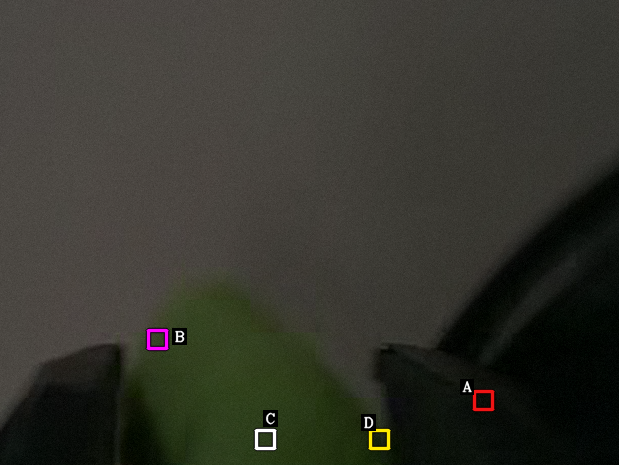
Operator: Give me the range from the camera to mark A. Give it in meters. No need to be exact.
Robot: Approx. 0.09 m.
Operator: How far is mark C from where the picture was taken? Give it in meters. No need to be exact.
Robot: Approx. 0.09 m.
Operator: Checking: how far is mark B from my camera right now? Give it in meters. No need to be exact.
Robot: Approx. 0.10 m.
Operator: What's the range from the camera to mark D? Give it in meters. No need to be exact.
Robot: Approx. 0.09 m.
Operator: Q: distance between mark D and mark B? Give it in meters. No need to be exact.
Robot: Approx. 0.03 m.
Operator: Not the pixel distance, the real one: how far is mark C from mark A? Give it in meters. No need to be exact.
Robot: Approx. 0.02 m.
